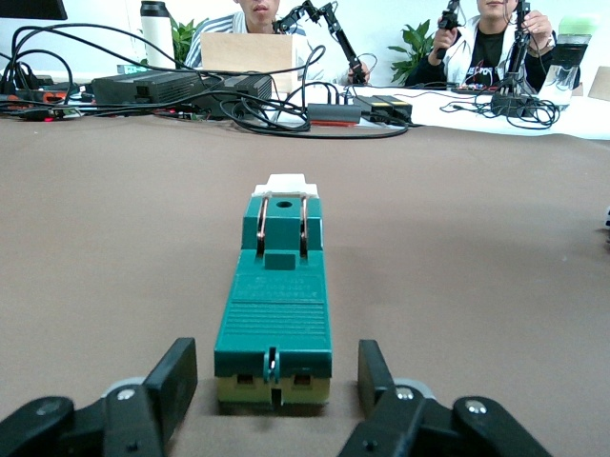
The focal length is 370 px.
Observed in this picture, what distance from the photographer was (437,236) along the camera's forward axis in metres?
0.28

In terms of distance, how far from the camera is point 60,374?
0.15 meters

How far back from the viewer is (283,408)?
14.3 cm

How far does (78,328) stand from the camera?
178 millimetres

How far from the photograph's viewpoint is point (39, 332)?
175 millimetres

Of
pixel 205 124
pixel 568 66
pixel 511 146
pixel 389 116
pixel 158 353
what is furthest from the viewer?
pixel 568 66

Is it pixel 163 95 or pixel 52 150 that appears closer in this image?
pixel 52 150

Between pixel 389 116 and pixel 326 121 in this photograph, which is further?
pixel 389 116

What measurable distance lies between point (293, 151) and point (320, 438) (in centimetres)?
37.5

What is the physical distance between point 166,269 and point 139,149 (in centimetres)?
28.7

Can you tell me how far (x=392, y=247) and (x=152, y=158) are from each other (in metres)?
0.30

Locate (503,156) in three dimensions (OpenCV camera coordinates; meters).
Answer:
(0.257, -0.100, 0.481)

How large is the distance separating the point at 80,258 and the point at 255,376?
0.16 m

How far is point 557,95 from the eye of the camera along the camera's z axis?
0.88 meters

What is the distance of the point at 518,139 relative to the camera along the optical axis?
0.57 m

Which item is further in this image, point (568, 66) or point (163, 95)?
point (568, 66)

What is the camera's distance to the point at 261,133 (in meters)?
0.54

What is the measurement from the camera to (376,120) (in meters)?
0.67

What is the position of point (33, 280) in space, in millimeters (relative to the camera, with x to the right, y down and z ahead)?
(-159, 28, 212)

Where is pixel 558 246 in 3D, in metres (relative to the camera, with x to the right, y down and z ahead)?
(0.183, 0.010, 0.267)

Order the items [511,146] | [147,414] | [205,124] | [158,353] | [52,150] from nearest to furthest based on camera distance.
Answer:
[147,414], [158,353], [52,150], [511,146], [205,124]

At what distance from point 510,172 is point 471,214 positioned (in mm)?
151

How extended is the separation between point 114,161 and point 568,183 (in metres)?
0.50
